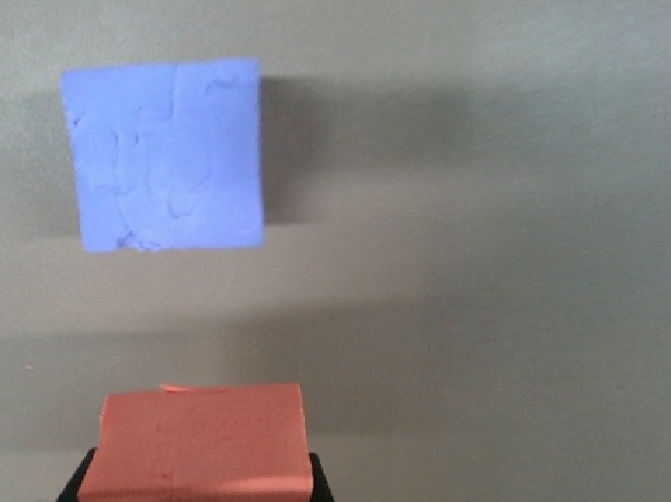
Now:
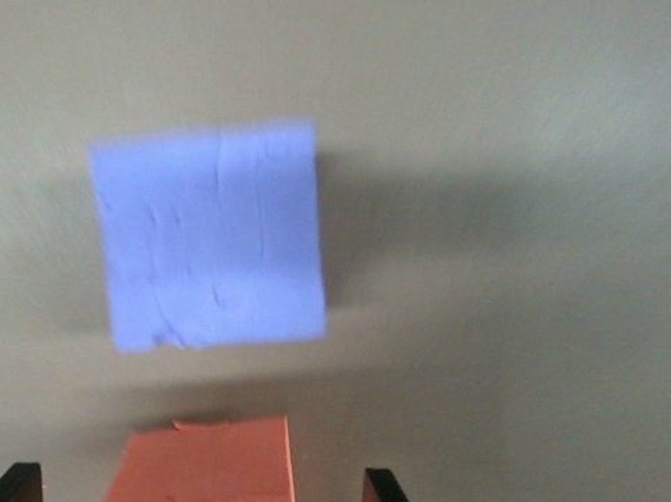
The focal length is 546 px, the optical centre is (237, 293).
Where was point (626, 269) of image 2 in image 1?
[550, 200]
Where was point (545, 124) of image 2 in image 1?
[490, 59]
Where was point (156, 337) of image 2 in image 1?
[119, 241]
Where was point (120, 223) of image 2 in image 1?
[86, 139]
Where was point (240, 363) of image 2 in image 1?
[201, 268]
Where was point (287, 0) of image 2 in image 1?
out of view
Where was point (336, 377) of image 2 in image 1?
[285, 284]
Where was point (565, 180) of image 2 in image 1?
[503, 114]
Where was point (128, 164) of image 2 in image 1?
[93, 86]
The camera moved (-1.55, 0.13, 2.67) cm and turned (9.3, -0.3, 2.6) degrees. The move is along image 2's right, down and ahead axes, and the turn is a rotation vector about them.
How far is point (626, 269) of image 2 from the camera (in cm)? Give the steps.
In image 1: (550, 200)
Lens distortion: small
With the camera's turn undone = (550, 200) rotated by (-9.3, 0.3, -2.6) degrees = (546, 275)
Parallax in x = 546 - 626 = -80 px
Pixels from centre = 546 - 237 = 309 px
Depth = (focal length * move right - pixels from centre * move ahead) / parallax = (546 * (-1.55) - 309 * 2.67) / (-80) = (-846.3 - 825.03) / (-80) = -1671.33 / (-80) = 20.9 cm
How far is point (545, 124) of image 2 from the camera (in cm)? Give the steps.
In image 1: (490, 59)
Lens distortion: small
With the camera's turn undone = (490, 59) rotated by (-9.3, 0.3, -2.6) degrees = (471, 147)
Parallax in x = 471 - 545 = -74 px
Pixels from centre = 471 - 237 = 234 px
Depth = (focal length * move right - pixels from centre * move ahead) / parallax = (546 * (-1.55) - 234 * 2.67) / (-74) = (-846.3 - 624.78) / (-74) = -1471.08 / (-74) = 19.9 cm
